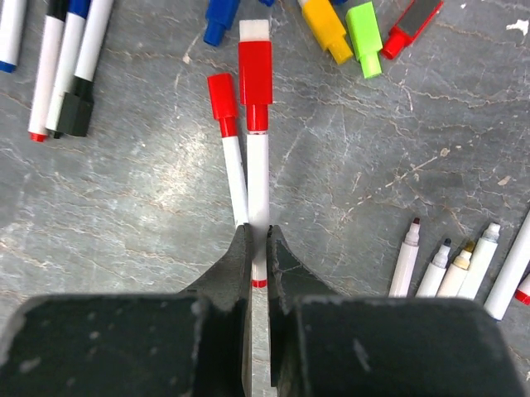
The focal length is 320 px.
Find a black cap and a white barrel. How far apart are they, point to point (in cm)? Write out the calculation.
Black cap: pixel (78, 105), depth ≈ 18.3 cm
White barrel: pixel (230, 142), depth ≈ 17.8 cm
Difference in the image plane ≈ 9.1 cm
Depth difference = 18.3 − 17.8 = 0.5 cm
Distance = √(difference in the image plane² + depth difference²) = √(9.1² + 0.5²) = 9.1 cm
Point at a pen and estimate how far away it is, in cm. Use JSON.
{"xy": [402, 277], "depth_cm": 18.3}
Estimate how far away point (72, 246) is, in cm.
20.7
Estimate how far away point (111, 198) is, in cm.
20.0
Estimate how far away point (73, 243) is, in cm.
20.6
